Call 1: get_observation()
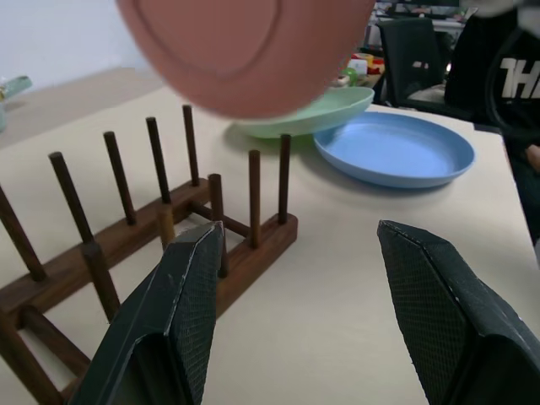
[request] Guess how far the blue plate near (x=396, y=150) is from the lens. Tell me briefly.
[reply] Close to 43.6 centimeters.
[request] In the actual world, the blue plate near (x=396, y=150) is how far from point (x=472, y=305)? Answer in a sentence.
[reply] It's about 40.5 centimeters.
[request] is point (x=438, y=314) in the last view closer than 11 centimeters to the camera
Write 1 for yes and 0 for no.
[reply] 1
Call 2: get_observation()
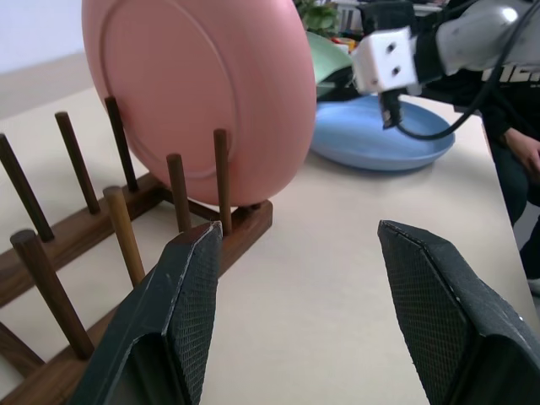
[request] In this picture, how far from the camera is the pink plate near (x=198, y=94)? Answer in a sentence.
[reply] It's 20.1 centimeters away.
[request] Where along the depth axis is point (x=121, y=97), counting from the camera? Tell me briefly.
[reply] Close to 24.7 centimeters.
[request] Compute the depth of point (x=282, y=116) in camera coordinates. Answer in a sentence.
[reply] Point (x=282, y=116) sits about 18.7 centimeters away.
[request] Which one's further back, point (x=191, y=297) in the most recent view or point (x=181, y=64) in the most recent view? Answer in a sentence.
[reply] Point (x=181, y=64) in the most recent view is deeper.
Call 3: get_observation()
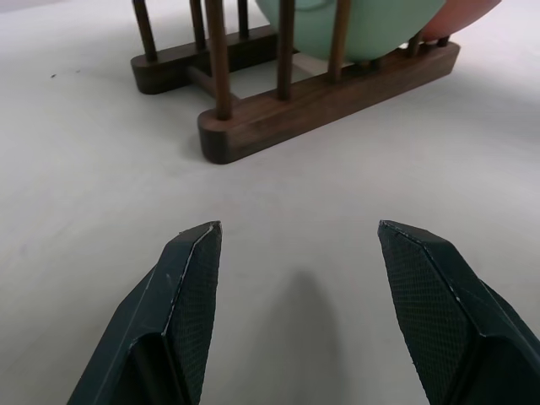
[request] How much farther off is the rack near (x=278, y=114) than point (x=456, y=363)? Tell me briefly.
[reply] 12.0 centimeters behind.
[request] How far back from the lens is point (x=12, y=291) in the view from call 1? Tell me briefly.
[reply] Looks like 21.8 centimeters.
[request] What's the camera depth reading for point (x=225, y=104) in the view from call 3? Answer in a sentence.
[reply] The camera is 16.8 centimeters from point (x=225, y=104) in the view from call 3.
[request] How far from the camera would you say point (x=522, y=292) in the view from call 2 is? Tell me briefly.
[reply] Approximately 23.1 centimeters.
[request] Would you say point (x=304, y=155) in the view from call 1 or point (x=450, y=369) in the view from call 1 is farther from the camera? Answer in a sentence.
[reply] Point (x=304, y=155) in the view from call 1 is the farther one.
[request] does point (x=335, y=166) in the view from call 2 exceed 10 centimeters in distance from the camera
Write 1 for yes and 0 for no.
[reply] 1
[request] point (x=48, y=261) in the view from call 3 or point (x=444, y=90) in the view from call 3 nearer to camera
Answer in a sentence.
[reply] Point (x=48, y=261) in the view from call 3 is closest.
